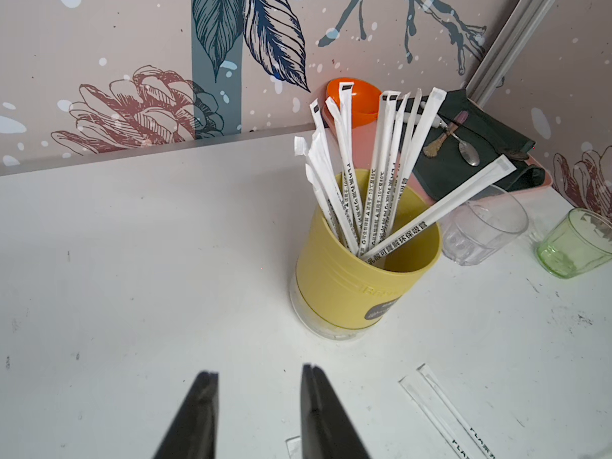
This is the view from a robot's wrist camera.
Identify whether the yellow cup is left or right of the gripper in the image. Right
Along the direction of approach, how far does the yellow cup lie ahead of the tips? Approximately 179 mm
